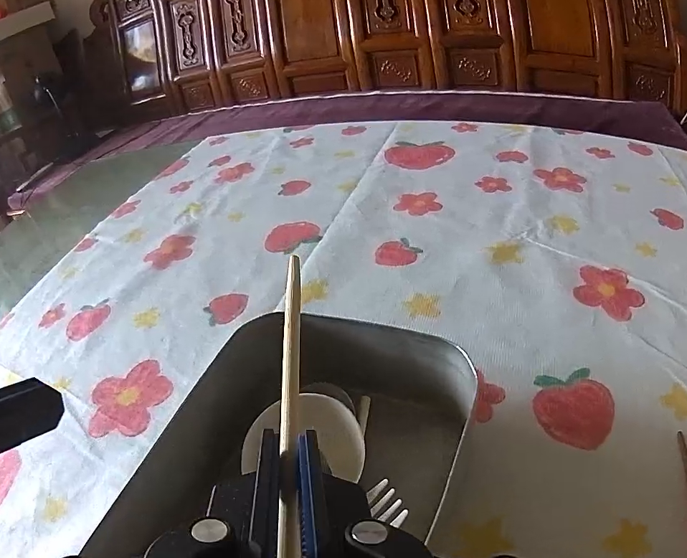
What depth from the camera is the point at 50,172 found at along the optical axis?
4.209 feet

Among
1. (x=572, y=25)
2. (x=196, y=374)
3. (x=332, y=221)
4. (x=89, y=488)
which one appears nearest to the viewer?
(x=89, y=488)

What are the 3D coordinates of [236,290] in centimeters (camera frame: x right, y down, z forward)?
(-8.4, 0.9, 34.0)

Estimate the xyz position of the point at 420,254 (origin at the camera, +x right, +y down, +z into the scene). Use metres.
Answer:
(0.059, -0.019, 0.336)

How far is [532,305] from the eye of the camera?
0.899ft

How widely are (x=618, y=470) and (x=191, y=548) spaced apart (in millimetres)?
206

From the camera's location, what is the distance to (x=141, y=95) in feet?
4.937

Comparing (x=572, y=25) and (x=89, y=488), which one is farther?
(x=572, y=25)

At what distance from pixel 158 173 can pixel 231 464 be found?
0.534 metres

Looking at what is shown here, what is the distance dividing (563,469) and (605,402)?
2.00 inches

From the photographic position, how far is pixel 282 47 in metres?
1.228

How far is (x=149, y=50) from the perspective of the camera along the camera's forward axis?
1.403 metres

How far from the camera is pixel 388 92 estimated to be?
1124 mm

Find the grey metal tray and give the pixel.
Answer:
(443, 468)

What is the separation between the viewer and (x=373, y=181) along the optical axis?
1.464ft

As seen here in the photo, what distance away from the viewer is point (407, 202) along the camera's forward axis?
1.320 feet

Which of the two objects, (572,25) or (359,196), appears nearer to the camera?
(359,196)

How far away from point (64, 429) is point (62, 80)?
1.742 m
